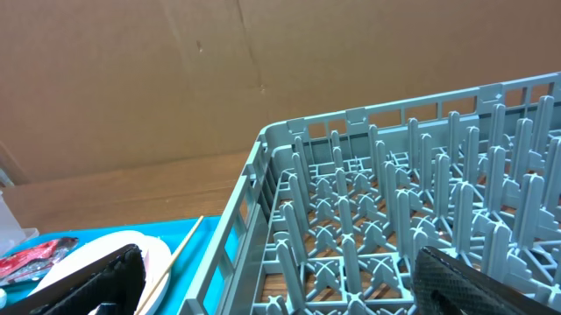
- To reach the teal tray seen at x=172, y=230 from the image centre, should the gripper move towards or away from the image's left edge?
- Towards.
- For a narrow frame that holds only half the photo, right or left, which half should go in so the stick seen at x=178, y=252 is included?
- Left.
